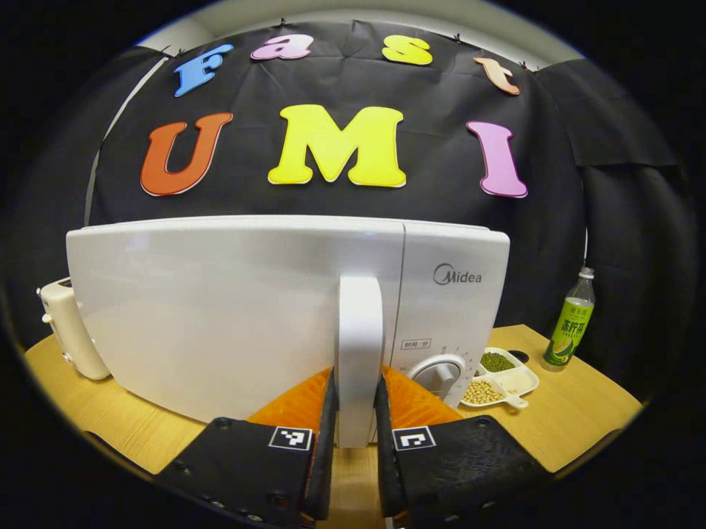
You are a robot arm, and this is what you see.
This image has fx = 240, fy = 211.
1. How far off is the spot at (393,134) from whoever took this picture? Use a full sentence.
The spot at (393,134) has a depth from the camera of 544 millimeters.
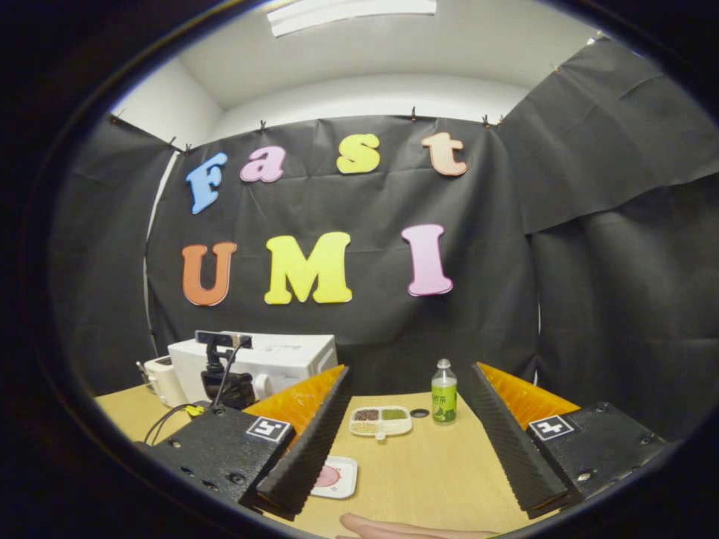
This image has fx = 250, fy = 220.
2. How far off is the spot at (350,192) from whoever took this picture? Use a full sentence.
The spot at (350,192) has a depth from the camera of 947 millimeters.
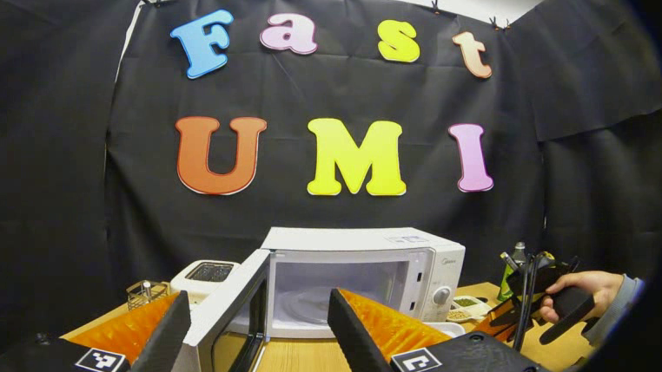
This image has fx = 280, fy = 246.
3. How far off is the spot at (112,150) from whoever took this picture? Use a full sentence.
The spot at (112,150) has a depth from the camera of 730 millimeters.
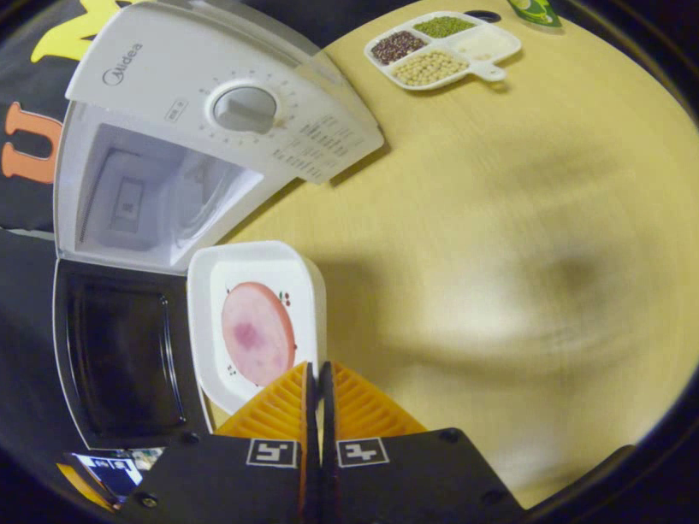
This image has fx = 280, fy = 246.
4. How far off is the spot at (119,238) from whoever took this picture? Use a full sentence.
The spot at (119,238) has a depth from the camera of 308 millimeters.
